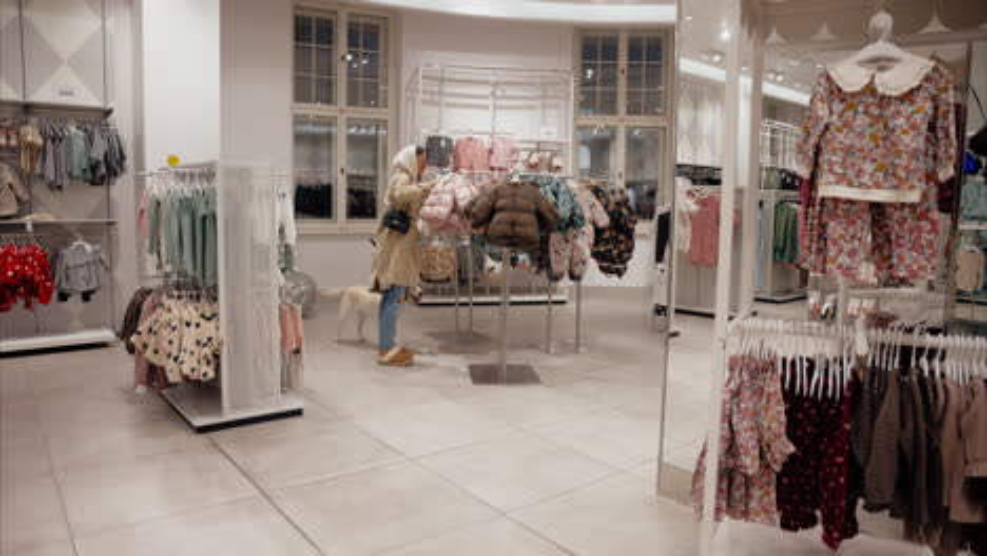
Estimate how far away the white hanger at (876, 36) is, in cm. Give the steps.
Edge pixels: (853, 54), (908, 53)
Real size ≈ 18.1 cm
Size in the image = √((908 − 853)² + (54 − 53)²) = 55 px
Focal length ≈ 750 px
Depth = focal length × real size ÷ size in the image = 750 × 18.1 ÷ 55 = 246.8 cm
